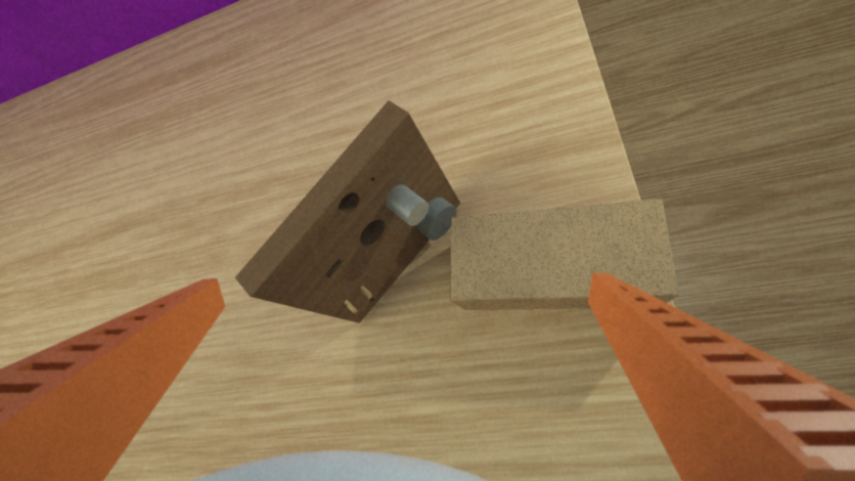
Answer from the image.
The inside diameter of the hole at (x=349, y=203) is 1.8 cm.
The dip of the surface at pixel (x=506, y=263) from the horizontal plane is 0 deg.
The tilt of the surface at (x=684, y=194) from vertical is 90 deg.
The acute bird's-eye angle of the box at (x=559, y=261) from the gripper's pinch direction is 3 deg.
